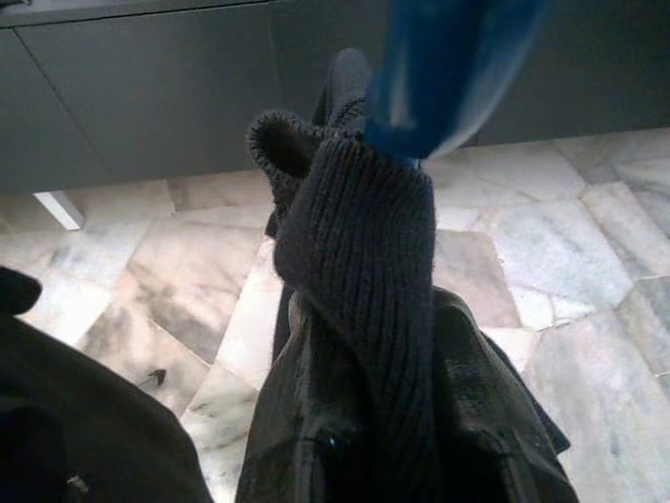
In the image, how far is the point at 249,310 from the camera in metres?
0.952

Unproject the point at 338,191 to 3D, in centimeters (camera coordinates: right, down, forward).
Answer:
(0.0, -0.9, 6.1)

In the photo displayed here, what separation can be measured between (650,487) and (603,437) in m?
0.089

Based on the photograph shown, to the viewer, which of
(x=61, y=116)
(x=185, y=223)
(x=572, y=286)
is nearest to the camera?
(x=61, y=116)

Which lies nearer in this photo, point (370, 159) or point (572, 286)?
point (370, 159)

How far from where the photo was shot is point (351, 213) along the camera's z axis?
0.060 metres

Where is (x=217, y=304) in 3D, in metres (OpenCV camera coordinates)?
(-0.278, 0.121, 0.967)

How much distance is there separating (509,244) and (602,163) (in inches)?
16.05

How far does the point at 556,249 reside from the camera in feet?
3.273

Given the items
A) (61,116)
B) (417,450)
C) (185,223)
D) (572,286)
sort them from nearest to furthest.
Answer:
(417,450), (61,116), (572,286), (185,223)

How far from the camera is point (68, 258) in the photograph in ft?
3.512

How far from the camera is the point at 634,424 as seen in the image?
76.4 centimetres

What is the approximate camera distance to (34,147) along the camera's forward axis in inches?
32.82

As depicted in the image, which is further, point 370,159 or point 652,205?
point 652,205

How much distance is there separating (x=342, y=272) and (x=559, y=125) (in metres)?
0.972

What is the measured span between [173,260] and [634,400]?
3.370ft

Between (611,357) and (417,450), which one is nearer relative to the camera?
(417,450)

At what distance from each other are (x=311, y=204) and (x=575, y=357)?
3.076 feet

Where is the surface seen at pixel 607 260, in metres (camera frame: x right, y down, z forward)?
(0.613, 0.021, 0.971)

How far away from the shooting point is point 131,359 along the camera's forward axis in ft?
2.945

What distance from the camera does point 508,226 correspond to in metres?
1.048

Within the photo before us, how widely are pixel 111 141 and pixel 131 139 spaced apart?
0.132 ft

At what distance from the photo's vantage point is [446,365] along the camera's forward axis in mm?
61
